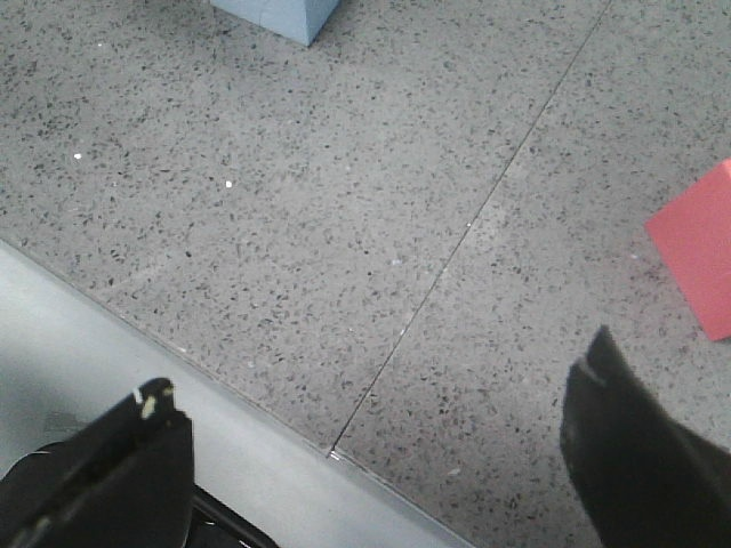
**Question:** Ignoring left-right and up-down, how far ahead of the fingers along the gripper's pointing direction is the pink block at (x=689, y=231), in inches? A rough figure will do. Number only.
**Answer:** 5

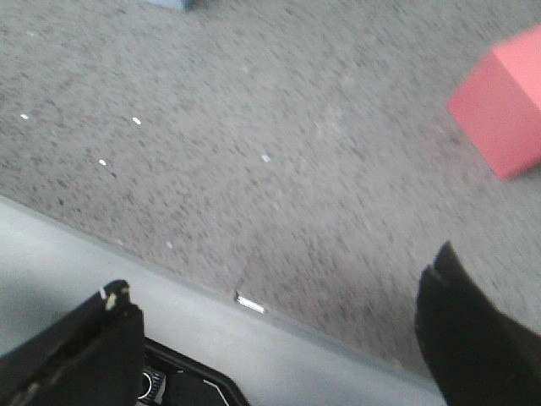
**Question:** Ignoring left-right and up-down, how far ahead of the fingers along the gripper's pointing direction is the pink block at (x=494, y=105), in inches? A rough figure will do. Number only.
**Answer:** 5

